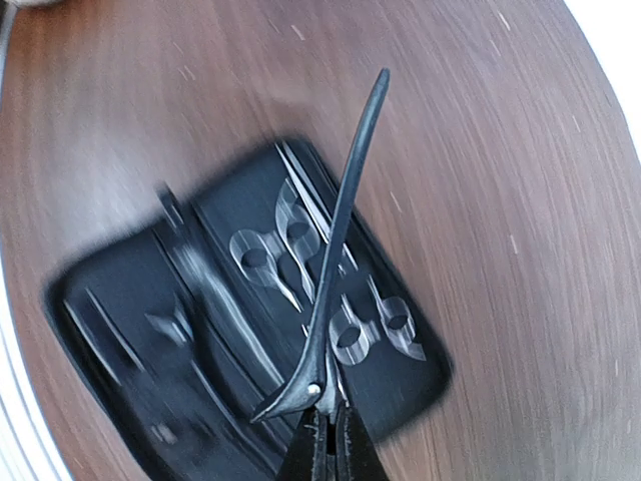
point column 164, row 444 depth from viewpoint: 0.168m
less depth (point column 230, row 238 vs point column 520, row 190): Point column 230, row 238
distance camera to point column 253, row 208: 0.215m
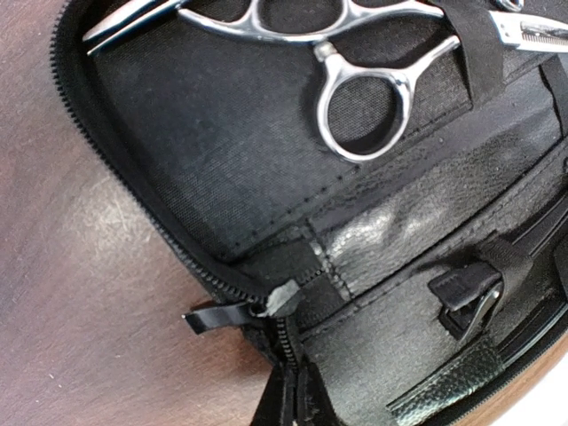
point column 359, row 121 depth from viewpoint: 0.072m
less depth (point column 166, row 331 vs point column 394, row 35): Point column 394, row 35
distance camera to point column 251, row 45: 0.065m
